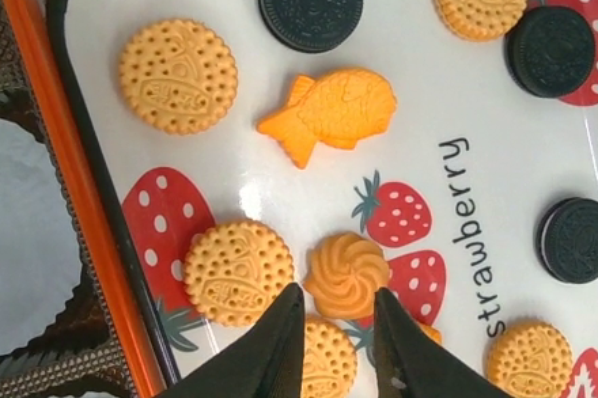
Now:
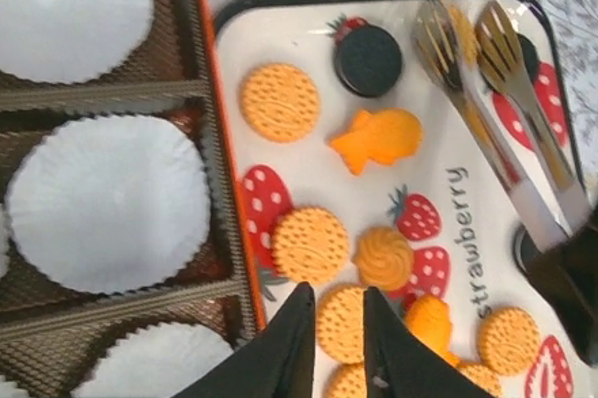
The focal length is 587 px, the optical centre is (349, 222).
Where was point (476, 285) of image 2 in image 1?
[484, 296]
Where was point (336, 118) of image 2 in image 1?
[265, 90]
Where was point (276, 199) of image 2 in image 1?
[187, 211]
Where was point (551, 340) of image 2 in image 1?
[589, 355]
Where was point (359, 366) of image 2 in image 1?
out of view
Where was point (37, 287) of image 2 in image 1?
out of view
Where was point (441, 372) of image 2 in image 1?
on the gripper
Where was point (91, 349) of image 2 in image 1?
out of view
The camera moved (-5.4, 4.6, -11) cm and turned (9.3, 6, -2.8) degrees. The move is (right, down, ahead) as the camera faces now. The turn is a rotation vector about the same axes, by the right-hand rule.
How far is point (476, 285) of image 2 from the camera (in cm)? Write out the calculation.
Same point in image 1: (484, 296)
Lens distortion: small
Corrected for the turn = (484, 296) rotated by (-9.3, -6, 2.8) degrees = (418, 399)
Parallax in y = 399 − 285 = 114 px
Pixels from centre = 399 − 222 = 177 px
Depth = (focal length × move down − pixels from centre × move ahead) ÷ parallax = (587 × 4.6 − 177 × (-11)) ÷ 114 = (2700.2 − (-1947)) ÷ 114 = 4647.2 ÷ 114 = 40.8 cm
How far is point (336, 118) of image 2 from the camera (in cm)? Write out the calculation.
Same point in image 1: (265, 90)
Lens distortion: small
Corrected for the turn = (265, 90) rotated by (-9.3, -6, 2.8) degrees = (208, 180)
Parallax in x = 208 − 336 = -128 px
Pixels from centre = 208 − 349 = -141 px
Depth = (focal length × move right − pixels from centre × move ahead) ÷ parallax = (587 × (-5.4) − (-141) × (-11)) ÷ (-128) = (-3169.8 − 1551) ÷ (-128) = -4720.8 ÷ (-128) = 36.9 cm
